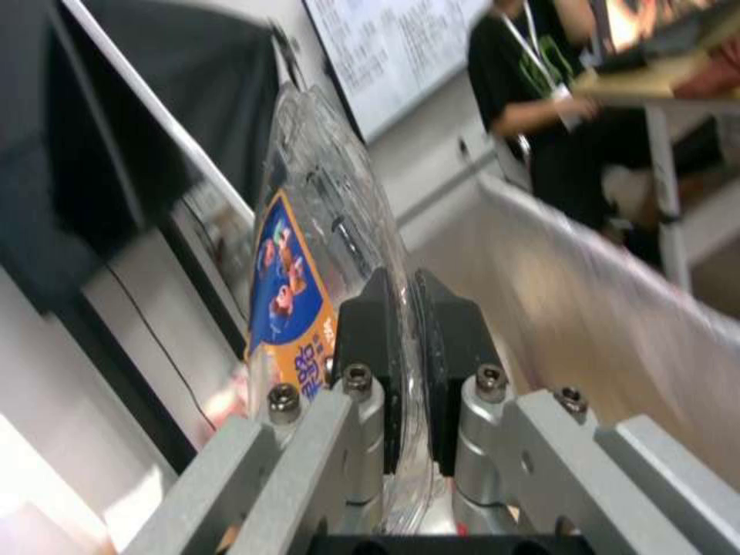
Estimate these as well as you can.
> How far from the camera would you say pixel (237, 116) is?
107 cm.
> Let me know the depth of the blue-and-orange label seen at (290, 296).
17 cm.
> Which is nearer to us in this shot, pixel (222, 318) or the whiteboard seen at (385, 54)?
Pixel (222, 318).
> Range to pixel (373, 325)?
11 cm.
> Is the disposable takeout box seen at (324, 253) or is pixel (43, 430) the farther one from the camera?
Pixel (43, 430).
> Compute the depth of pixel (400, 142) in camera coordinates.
259 cm.
